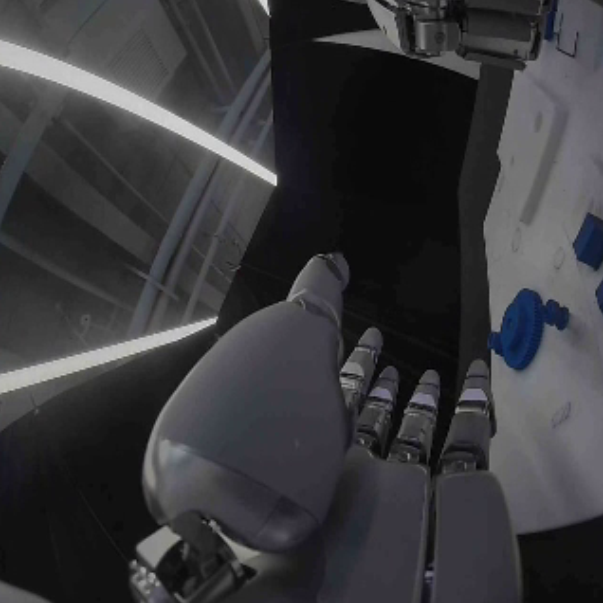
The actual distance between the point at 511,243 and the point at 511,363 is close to 10.8 cm.
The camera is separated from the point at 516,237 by 19.4 cm.
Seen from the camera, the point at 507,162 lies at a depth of 21.3 cm.
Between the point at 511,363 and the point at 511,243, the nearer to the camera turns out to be the point at 511,363.
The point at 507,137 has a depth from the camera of 21.1 cm.
